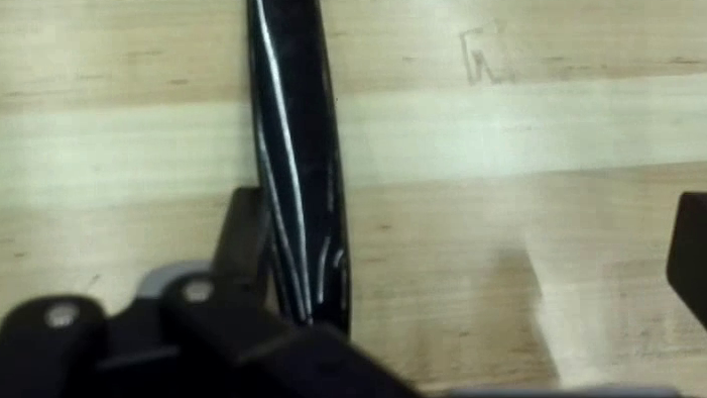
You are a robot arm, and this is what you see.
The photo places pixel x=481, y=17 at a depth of 0.218 m.
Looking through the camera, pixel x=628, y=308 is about 0.208 m away.
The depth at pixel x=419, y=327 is 0.200 m.
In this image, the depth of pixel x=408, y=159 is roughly 0.208 m.
